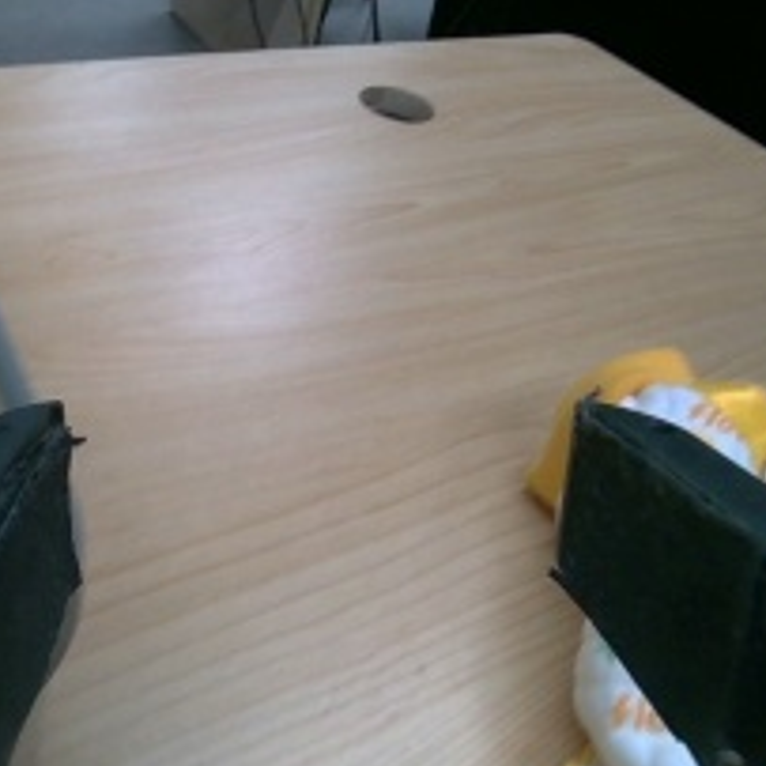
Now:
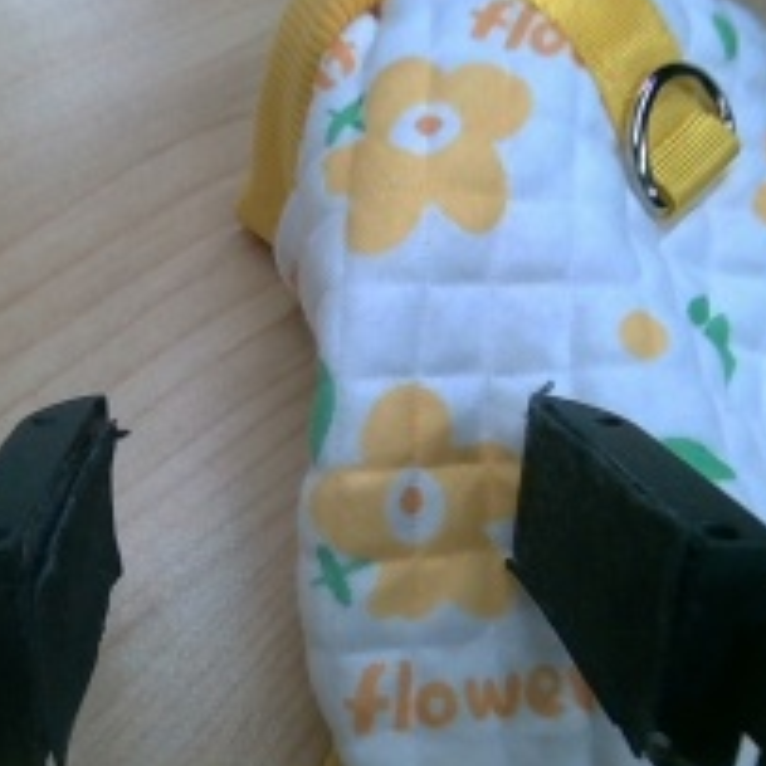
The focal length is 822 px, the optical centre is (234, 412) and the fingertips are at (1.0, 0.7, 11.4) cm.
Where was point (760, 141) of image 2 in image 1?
out of view
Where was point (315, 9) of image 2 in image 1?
[603, 387]
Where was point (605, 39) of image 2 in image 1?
[754, 430]
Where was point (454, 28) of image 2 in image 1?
[676, 413]
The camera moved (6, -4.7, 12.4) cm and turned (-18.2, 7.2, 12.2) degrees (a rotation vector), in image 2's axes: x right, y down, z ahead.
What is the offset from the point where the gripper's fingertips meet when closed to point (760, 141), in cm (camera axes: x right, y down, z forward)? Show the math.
Same point in image 1: out of view, so can't triangulate
Depth by eye ≈ 13.1 cm
Right of the camera = (x - centre x) × depth / focal length = (760 - 234) × 13.1 / 822 = 8.4 cm
Down from the camera = (y - centre y) × depth / focal length = (141 - 412) × 13.1 / 822 = -4.3 cm
From the fingertips = (right, down, depth) - fingertips = (8.4, -4.3, 13.1) - (1.0, 0.7, 11.4) = (7.4, -5.0, 1.7) cm
Would the fingertips close on that exact spot? no
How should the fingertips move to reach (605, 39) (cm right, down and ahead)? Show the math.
Same point in image 1: (754, 430)
Lens distortion: small
Corrected for the turn = (754, 430) rotated by (18.2, -7.2, -12.2) degrees = (612, 69)
Parallax in y = 69 - 39 = 30 px
Pixels from centre = 69 - 412 = -343 px
Depth = (focal length × move down - pixels from centre × move ahead) / parallax = (822 × (-4.7) - (-343) × 12.4) / 30 = (-3863.4 - (-4253.2)) / 30 = 389.8 / 30 = 13.0 cm
Right of the camera = (x - centre x) × depth / focal length = (605 - 234) × 13.0 / 822 = 5.9 cm
Down from the camera = (y - centre y) × depth / focal length = (39 - 412) × 13.0 / 822 = -5.9 cm
From the fingertips = (right, down, depth) - fingertips = (5.9, -5.9, 13.0) - (1.0, 0.7, 11.4) = (4.9, -6.6, 1.6) cm
Would the fingertips close on that exact spot? no
